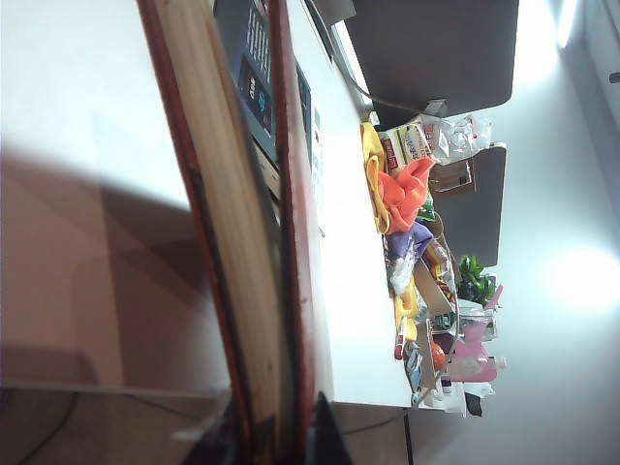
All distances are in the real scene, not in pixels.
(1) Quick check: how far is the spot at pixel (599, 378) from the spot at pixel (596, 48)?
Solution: 362.3cm
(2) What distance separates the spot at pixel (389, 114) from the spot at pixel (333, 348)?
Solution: 74.1cm
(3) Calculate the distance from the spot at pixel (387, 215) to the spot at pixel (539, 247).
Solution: 425.0cm
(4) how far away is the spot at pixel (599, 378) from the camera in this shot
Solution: 424.0cm
